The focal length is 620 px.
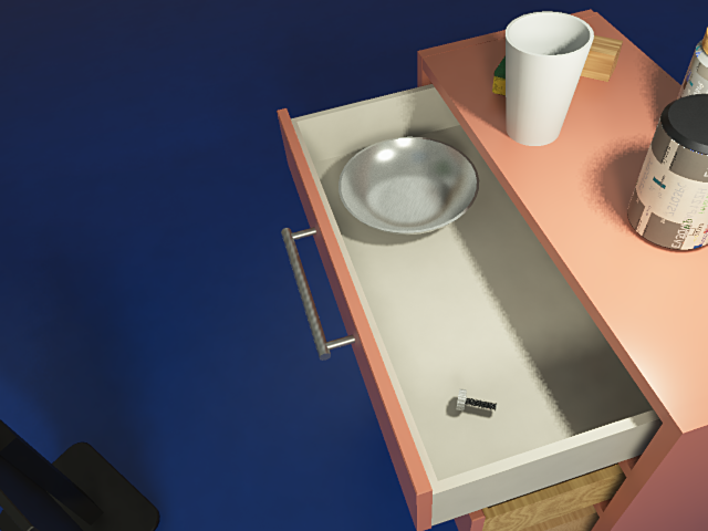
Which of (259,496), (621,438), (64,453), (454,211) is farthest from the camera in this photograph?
(64,453)

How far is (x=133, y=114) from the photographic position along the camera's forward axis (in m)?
1.643

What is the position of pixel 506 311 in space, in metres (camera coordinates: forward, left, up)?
(0.623, -0.153, -0.046)

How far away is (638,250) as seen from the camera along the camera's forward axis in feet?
1.742

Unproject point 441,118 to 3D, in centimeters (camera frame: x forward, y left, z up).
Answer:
(80.2, -11.4, 19.0)

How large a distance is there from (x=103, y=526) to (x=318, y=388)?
38.9 cm

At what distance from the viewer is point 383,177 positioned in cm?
75.6

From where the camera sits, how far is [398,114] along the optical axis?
2.549ft

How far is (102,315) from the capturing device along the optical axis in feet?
3.988

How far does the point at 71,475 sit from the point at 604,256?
0.887 metres

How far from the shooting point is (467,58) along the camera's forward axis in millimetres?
739

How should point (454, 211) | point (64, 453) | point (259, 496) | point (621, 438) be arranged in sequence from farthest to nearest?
point (64, 453) > point (259, 496) > point (454, 211) > point (621, 438)

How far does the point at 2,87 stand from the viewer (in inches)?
70.09

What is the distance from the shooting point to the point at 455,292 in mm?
643

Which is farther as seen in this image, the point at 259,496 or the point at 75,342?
the point at 75,342

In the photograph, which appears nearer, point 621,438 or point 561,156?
point 621,438

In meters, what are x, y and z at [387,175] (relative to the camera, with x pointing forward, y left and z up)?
(0.758, -0.041, 0.110)

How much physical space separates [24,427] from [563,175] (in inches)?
38.44

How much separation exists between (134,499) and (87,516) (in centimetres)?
6.8

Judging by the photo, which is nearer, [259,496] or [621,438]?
[621,438]

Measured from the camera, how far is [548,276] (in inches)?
25.48

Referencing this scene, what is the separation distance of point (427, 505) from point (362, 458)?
55.1cm

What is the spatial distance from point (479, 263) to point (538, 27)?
0.791 ft
